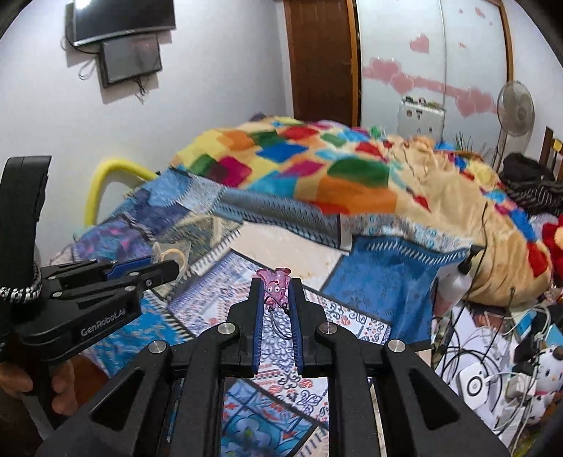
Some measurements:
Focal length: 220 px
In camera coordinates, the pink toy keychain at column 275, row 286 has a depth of 13.4 centimeters.
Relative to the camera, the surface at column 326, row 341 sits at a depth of 7.0 centimeters.
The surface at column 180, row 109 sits 130.0 centimeters from the camera.
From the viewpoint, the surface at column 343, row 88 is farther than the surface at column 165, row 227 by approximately 166.5 centimeters.
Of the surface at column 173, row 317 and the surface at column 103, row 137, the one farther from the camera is the surface at column 103, row 137.
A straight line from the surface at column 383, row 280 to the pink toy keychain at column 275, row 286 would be 28.0 centimeters long.
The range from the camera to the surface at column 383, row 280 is 34.4 centimeters.
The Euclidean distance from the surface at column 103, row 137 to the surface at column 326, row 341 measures 139.9 centimeters.
